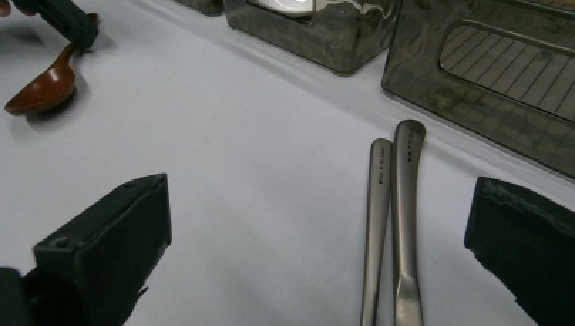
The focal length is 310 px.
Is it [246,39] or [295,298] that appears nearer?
[295,298]

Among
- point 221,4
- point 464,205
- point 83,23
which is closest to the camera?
point 464,205

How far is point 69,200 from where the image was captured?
0.173 metres

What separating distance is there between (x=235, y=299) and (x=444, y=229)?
10.3cm

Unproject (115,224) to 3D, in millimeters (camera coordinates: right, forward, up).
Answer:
(-34, 60, -12)

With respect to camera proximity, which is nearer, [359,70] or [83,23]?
[359,70]

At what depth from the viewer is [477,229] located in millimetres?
80

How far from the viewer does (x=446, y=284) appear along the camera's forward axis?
0.436ft

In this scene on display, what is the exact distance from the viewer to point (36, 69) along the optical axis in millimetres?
272

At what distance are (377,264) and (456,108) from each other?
0.114 metres

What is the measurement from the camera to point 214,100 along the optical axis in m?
0.227

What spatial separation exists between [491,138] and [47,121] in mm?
300

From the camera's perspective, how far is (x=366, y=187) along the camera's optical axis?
169 mm

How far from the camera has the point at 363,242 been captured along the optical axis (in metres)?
0.148

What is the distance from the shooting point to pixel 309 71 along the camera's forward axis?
24.6 centimetres

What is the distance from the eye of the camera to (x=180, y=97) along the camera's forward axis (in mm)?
232

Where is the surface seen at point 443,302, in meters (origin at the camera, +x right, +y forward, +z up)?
(0.065, 0.128, -0.058)

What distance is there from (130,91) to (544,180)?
28.1 cm

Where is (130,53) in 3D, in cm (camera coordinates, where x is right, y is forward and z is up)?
(-14.4, 28.1, 10.1)

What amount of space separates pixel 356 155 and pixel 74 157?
17.8 cm

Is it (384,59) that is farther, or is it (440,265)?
(384,59)

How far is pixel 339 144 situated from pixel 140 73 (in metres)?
0.182

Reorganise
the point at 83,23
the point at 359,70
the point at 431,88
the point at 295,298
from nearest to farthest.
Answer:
1. the point at 295,298
2. the point at 431,88
3. the point at 359,70
4. the point at 83,23
